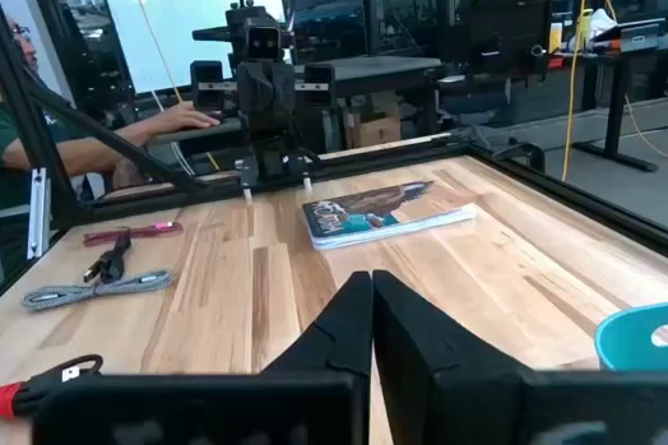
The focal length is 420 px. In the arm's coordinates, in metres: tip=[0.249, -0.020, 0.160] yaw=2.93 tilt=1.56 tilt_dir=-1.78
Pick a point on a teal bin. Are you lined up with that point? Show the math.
Teal bin: pixel (629, 351)
Spot straight below the gripper: below the picture
Error right in the picture ≈ 0.147 m
Error up in the picture ≈ 0.101 m
Picture right, in the arm's axes = (cos(yaw), sin(yaw)) = (cos(2.93), sin(2.93)) = (-0.978, 0.210)
Picture up, in the arm's axes = (-sin(yaw), cos(yaw)) = (-0.210, -0.978)
Move = error right · picture right + error up · picture up = 0.147 · (-0.978, 0.210) + 0.101 · (-0.210, -0.978) = (-0.165, -0.068) m
Target = tip + move = (0.249, -0.020) + (-0.165, -0.068) = (0.084, -0.088) m
Length of the move = √((-0.165)² + (-0.068)²) = 0.178 m
Lined up (within 0.02 m)? 0.178 ≥ 0.02, so no
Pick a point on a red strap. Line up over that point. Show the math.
Red strap: pixel (0, 395)
Spot straight below the gripper: below the picture
Error right in the picture ≈ -0.280 m
Error up in the picture ≈ 0.140 m
Picture right, in the arm's axes = (cos(yaw), sin(yaw)) = (cos(2.93), sin(2.93)) = (-0.978, 0.210)
Picture up, in the arm's axes = (-sin(yaw), cos(yaw)) = (-0.210, -0.978)
Move = error right · picture right + error up · picture up = -0.280 · (-0.978, 0.210) + 0.140 · (-0.210, -0.978) = (0.244, -0.196) m
Target = tip + move = (0.249, -0.020) + (0.244, -0.196) = (0.493, -0.216) m
Length of the move = √(0.244² + (-0.196)²) = 0.313 m
Lined up before the move (within 0.02 m)? 0.313 ≥ 0.02, so no
